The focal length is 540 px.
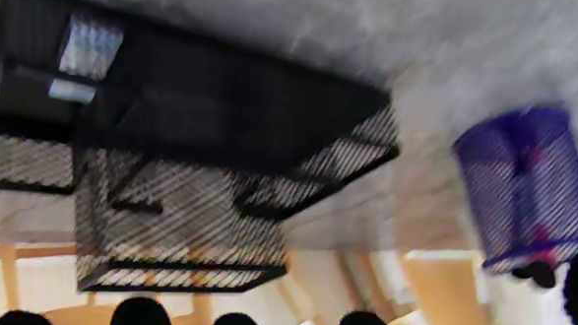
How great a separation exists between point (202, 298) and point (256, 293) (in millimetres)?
68

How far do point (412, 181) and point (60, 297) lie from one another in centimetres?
32.3

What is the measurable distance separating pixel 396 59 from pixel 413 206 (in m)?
0.27

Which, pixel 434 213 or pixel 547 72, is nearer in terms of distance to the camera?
pixel 547 72

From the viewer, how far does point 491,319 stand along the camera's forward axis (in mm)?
767

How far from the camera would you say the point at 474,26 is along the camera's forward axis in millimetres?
281

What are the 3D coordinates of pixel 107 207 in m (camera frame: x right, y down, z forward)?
(-0.083, 0.021, 0.243)

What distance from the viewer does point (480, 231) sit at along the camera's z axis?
393 millimetres

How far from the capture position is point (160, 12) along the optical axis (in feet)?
0.77

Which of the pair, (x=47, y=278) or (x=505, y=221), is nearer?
(x=505, y=221)

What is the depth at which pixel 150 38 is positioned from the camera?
0.23 meters

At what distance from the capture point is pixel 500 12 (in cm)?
27.4

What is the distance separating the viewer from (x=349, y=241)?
0.64m

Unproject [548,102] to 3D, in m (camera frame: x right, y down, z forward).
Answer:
(0.174, -0.038, 0.376)

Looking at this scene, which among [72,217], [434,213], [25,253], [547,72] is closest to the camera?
[547,72]

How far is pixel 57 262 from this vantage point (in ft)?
1.53

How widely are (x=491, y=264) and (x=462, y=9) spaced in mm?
186

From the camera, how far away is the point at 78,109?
28.0 centimetres

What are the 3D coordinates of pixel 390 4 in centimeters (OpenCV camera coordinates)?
(4.5, -7.0, 25.6)

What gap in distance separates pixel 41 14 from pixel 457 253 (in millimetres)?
694

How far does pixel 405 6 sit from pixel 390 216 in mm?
340

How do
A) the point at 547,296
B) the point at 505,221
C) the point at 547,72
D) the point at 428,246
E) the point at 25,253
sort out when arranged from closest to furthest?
the point at 547,72 < the point at 505,221 < the point at 25,253 < the point at 428,246 < the point at 547,296

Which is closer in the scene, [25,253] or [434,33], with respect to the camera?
[434,33]
